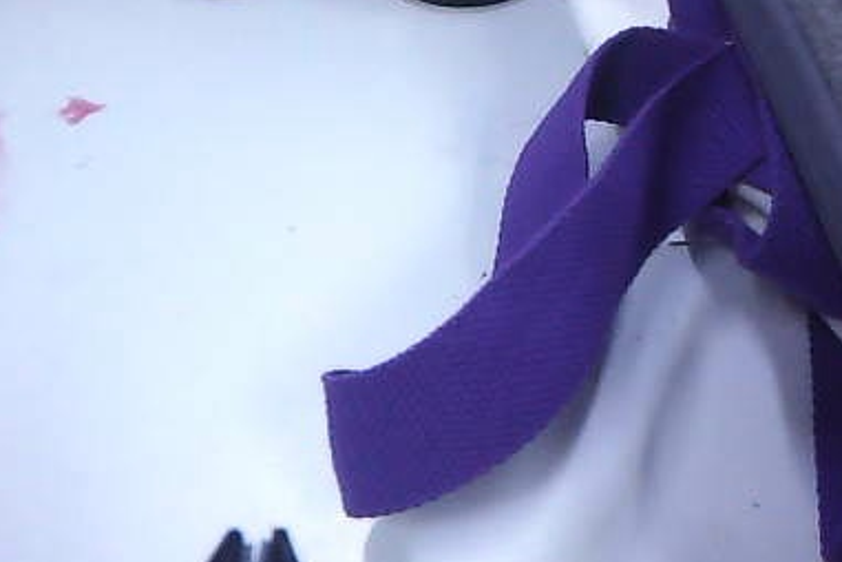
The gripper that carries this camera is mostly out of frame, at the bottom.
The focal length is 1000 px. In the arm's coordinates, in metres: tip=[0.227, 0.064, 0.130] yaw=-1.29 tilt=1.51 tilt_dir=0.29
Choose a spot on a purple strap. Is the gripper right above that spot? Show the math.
Purple strap: pixel (558, 288)
Spot straight below the gripper: below the image
Gap right in the image ≈ 0.041 m
Gap up in the image ≈ 0.107 m
Image right, in the arm's axes = (cos(yaw), sin(yaw)) = (cos(-1.29), sin(-1.29)) = (0.277, -0.961)
Image up, in the arm's axes = (-sin(yaw), cos(yaw)) = (0.961, 0.277)
Move = gap right × image right + gap up × image up = 0.041 × (0.277, -0.961) + 0.107 × (0.961, 0.277) = (0.114, -0.010) m
Target = tip + move = (0.227, 0.064) + (0.114, -0.010) = (0.341, 0.054) m
Length of the move = √(0.114² + (-0.010)²) = 0.114 m
Lined up (within 0.02 m)? 0.114 ≥ 0.02, so no
